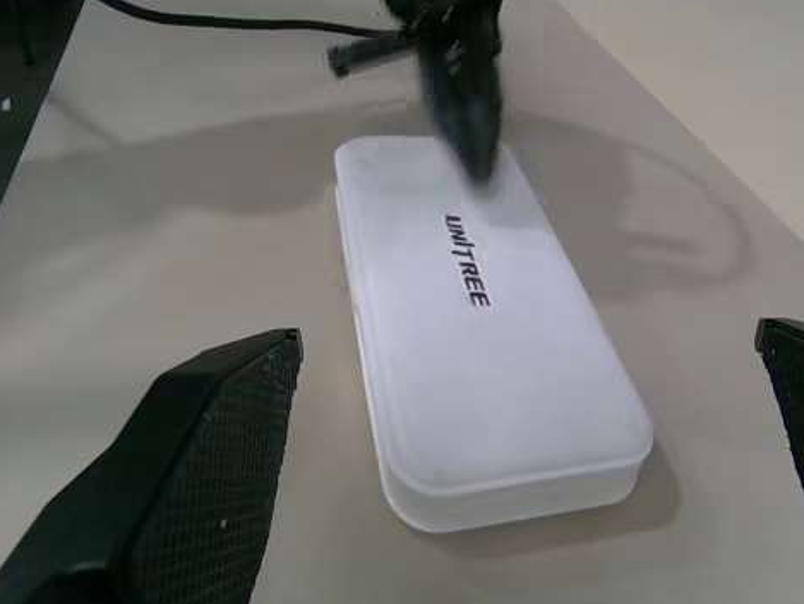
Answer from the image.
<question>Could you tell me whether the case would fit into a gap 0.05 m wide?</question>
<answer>No.</answer>
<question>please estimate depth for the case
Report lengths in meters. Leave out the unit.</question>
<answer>0.227</answer>
